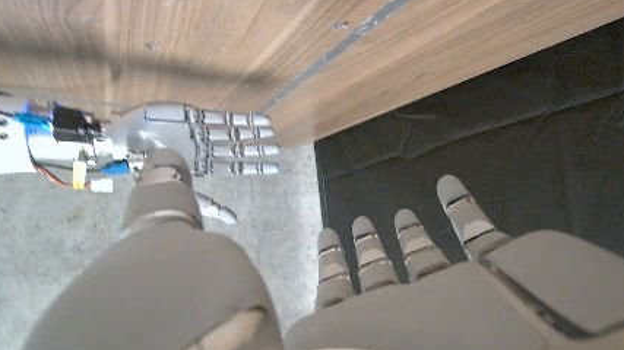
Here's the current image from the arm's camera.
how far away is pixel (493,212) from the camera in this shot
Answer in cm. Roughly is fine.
Somewhere near 53cm.
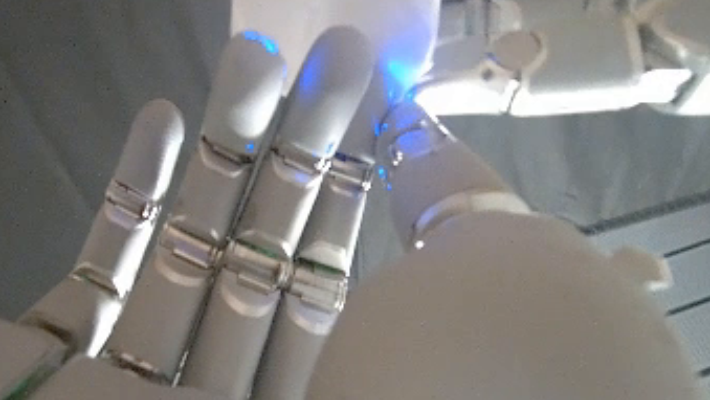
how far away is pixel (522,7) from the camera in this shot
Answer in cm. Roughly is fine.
Somewhere near 19cm.
